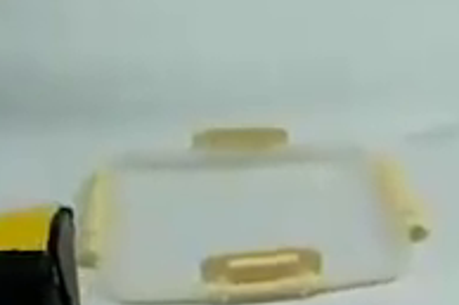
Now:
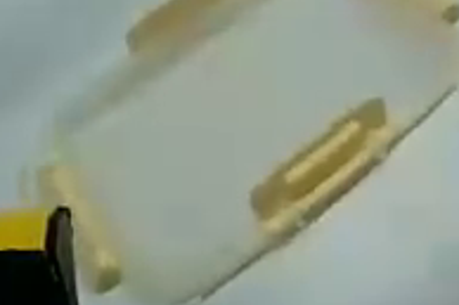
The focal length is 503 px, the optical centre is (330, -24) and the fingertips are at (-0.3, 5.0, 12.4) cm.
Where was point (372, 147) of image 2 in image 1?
[301, 282]
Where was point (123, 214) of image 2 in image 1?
[124, 232]
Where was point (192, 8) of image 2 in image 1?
[244, 141]
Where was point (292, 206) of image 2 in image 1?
[226, 285]
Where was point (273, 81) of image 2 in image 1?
[268, 212]
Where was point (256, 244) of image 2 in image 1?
[190, 293]
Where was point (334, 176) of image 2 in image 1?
[264, 283]
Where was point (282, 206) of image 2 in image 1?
[220, 281]
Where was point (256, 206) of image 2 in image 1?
[203, 270]
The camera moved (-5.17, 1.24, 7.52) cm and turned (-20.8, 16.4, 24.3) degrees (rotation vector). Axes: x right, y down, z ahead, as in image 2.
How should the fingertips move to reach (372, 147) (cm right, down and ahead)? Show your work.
Same point in image 1: (301, 282)
Lens distortion: too large to triangulate
Depth by eye ≈ 18.1 cm
Right of the camera ≈ 1.6 cm
Down from the camera ≈ 6.4 cm
From the fingertips = (right, down, depth) − fingertips = (1.6, 6.4, 18.1) − (-0.3, 5.0, 12.4) = (1.9, 1.4, 5.7) cm
Is that point where the fingertips would close? no
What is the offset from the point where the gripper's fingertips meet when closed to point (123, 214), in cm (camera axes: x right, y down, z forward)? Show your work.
Same point in image 1: (124, 232)
Lens distortion: too large to triangulate
Depth by eye ≈ 17.7 cm
Right of the camera ≈ -8.5 cm
Down from the camera ≈ 9.8 cm
From the fingertips = (right, down, depth) − fingertips = (-8.5, 9.8, 17.7) − (-0.3, 5.0, 12.4) = (-8.2, 4.8, 5.3) cm
Is that point where the fingertips would close? no
